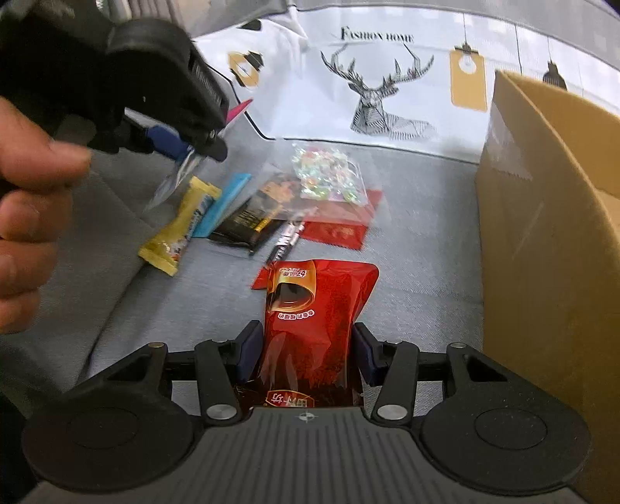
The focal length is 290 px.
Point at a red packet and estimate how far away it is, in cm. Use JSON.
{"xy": [345, 232], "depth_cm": 24.5}
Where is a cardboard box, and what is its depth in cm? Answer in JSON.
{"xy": [547, 179], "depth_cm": 11.0}
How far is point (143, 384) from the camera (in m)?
0.062
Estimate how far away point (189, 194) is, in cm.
28.5
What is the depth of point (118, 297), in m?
0.214
